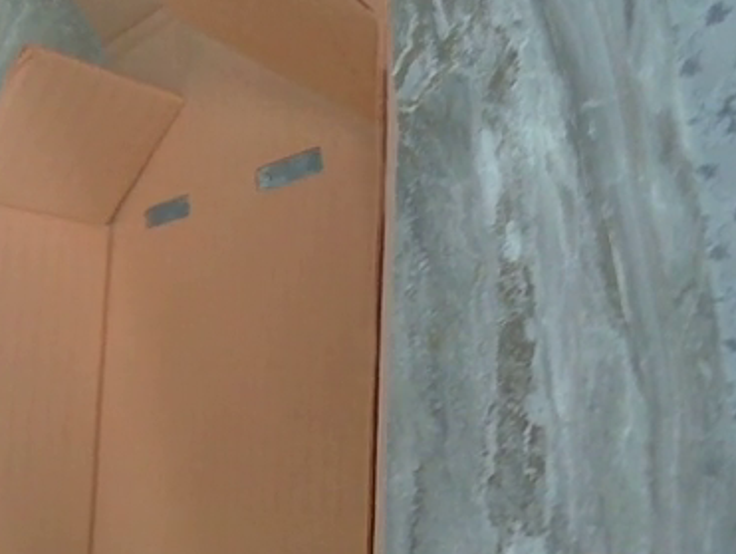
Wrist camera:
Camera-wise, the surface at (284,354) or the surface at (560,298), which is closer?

surface at (284,354)

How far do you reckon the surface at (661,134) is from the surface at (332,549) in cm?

36.8

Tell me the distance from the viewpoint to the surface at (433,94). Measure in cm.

29.9

